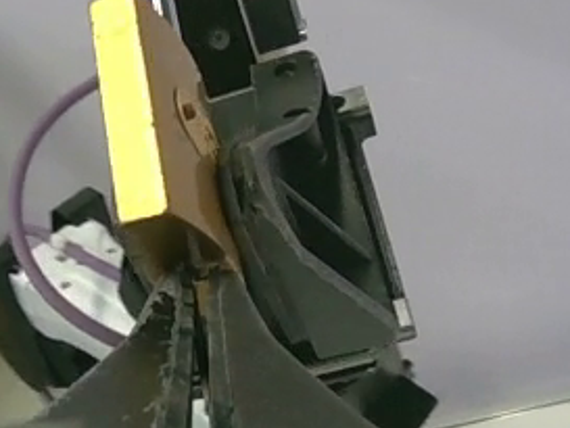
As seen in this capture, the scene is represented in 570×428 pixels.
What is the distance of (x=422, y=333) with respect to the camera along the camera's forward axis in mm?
899

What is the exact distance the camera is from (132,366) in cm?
9.5

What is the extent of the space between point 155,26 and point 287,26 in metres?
0.163

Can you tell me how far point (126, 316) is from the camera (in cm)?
42.7

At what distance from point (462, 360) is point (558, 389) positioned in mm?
104

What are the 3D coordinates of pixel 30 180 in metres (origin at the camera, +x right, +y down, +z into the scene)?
(-0.267, -0.035, 0.832)

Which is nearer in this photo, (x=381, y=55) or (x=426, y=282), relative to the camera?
(x=381, y=55)

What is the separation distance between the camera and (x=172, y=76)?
0.150 metres

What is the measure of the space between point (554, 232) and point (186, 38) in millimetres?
618

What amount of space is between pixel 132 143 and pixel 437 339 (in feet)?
2.639

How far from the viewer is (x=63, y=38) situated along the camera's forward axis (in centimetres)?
75.0

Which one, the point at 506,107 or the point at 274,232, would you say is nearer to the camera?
the point at 274,232

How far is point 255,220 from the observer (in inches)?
6.26

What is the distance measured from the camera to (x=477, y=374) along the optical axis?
92.1cm

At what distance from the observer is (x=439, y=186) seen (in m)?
0.809

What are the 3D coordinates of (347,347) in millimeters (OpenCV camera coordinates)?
(15, 33, 208)

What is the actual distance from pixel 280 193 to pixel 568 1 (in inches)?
23.81

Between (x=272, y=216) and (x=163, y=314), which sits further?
(x=272, y=216)

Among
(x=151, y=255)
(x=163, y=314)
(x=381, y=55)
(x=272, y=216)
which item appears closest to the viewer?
(x=163, y=314)

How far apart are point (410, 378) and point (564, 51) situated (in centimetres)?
49.2

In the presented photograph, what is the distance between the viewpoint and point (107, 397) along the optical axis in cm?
8.5

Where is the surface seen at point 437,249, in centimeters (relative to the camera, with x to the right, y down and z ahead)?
(15.3, 3.5, 84.4)

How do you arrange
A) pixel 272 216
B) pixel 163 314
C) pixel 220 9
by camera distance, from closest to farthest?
1. pixel 163 314
2. pixel 272 216
3. pixel 220 9
